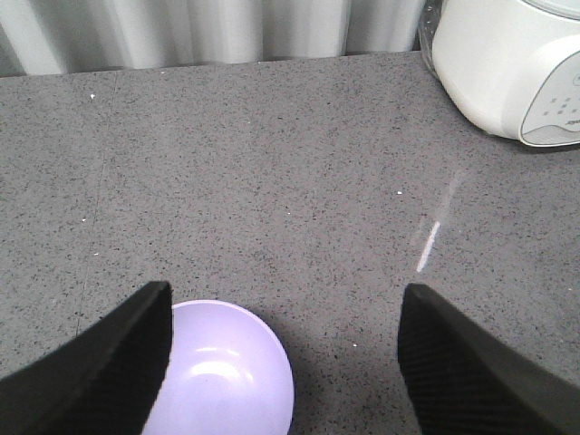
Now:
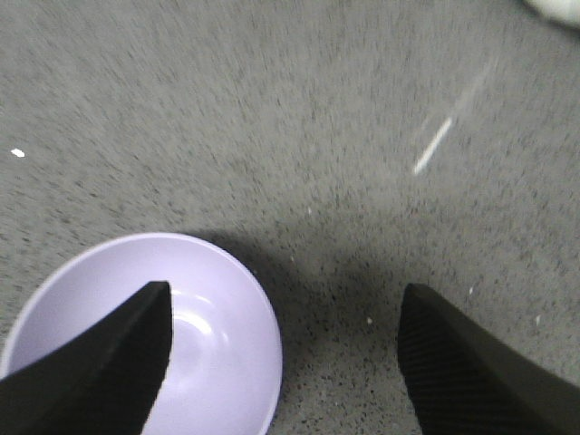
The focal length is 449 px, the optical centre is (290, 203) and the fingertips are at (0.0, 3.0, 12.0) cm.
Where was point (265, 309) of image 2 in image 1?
[280, 352]
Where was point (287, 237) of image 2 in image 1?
[297, 309]
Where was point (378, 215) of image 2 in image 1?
[368, 289]
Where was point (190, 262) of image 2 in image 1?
[224, 322]
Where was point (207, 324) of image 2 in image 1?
[237, 373]
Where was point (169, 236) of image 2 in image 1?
[209, 301]
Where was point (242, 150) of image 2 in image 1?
[261, 244]
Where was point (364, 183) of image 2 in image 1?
[356, 266]
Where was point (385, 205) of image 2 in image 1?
[373, 282]
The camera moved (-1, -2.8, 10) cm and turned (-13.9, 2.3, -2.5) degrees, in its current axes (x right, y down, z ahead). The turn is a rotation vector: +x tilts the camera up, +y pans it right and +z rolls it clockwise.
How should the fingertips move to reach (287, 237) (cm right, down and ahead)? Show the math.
In image 1: (297, 309)
Lens distortion: small
Without the rotation = (297, 309) rotated by (13.9, -2.3, 2.5) degrees = (277, 198)
Parallax in y = 198 - 237 = -39 px
Pixels from centre = 198 - 203 = -5 px
Depth = (focal length * move down - pixels from centre * move ahead) / parallax = (449 * (-2.8) - (-5) * 10) / (-39) = (-1257.2 - (-50)) / (-39) = -1207.2 / (-39) = 31.0 cm
Right of the camera = (x - centre x) * depth / focal length = (287 - 290) * 31.0 / 449 = -0.2 cm
Down from the camera = (y - centre y) * depth / focal length = (237 - 203) * 31.0 / 449 = 2.3 cm
Offset = (right, down, depth) - fingertips = (-0.2, 2.3, 31.0) - (0.0, 3.0, 12.0) = (-0.2, -0.7, 19.0) cm
If I closed now, would that point be between the fingertips? no
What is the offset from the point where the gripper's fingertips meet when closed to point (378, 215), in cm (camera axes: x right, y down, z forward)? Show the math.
In image 1: (368, 289)
Lens distortion: small
Without the rotation = (368, 289) rotated by (13.9, -2.3, 2.5) degrees = (347, 182)
Parallax in y = 182 - 215 = -33 px
Pixels from centre = 182 - 203 = -21 px
Depth = (focal length * move down - pixels from centre * move ahead) / parallax = (449 * (-2.8) - (-21) * 10) / (-33) = (-1257.2 - (-210)) / (-33) = -1047.2 / (-33) = 31.7 cm
Right of the camera = (x - centre x) * depth / focal length = (378 - 290) * 31.7 / 449 = 6.2 cm
Down from the camera = (y - centre y) * depth / focal length = (215 - 203) * 31.7 / 449 = 0.8 cm
Offset = (right, down, depth) - fingertips = (6.2, 0.8, 31.7) - (0.0, 3.0, 12.0) = (6.2, -2.2, 19.7) cm
If I closed now, would that point be between the fingertips? no
